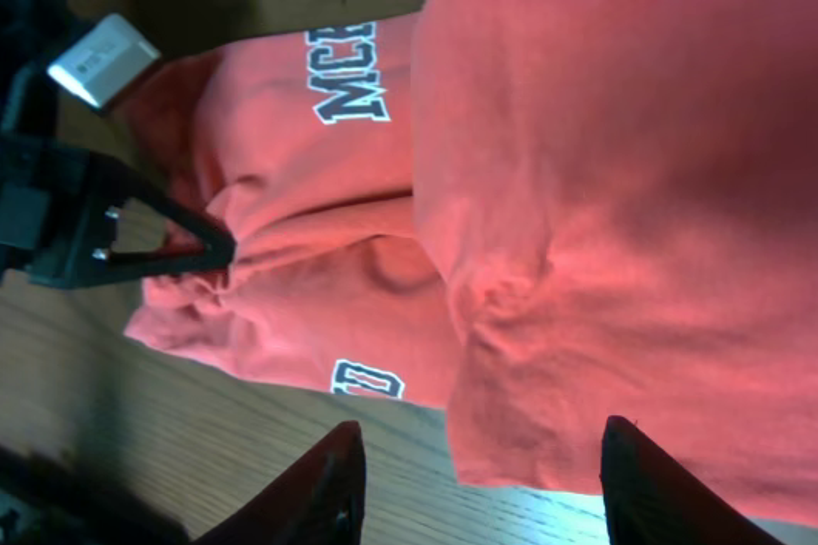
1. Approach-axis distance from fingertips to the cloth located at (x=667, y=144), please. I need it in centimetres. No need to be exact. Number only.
10
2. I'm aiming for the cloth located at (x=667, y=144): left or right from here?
right
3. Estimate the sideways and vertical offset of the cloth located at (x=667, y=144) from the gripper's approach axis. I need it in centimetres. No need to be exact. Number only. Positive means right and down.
(6, -4)
